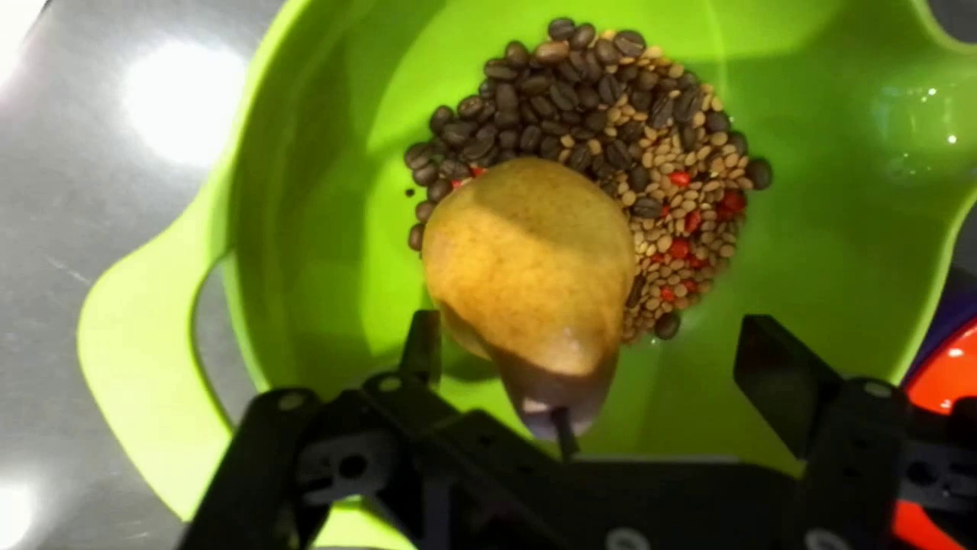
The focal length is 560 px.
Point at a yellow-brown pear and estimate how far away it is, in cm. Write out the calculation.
Position in the image: (530, 253)
Opposite edges: (464, 184), (616, 367)
Size in pixels = sqrt((616 - 464)^2 + (367 - 184)^2) = 238 px
Physical size ≈ 6.9 cm
Distance = focal length * physical size / size in pixels = 560 * 6.9 / 238 = 16.2 cm
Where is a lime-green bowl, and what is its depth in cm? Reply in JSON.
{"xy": [304, 192], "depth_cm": 16.6}
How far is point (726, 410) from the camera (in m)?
0.20
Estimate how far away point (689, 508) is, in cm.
8.5
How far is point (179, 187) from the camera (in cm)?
20.5
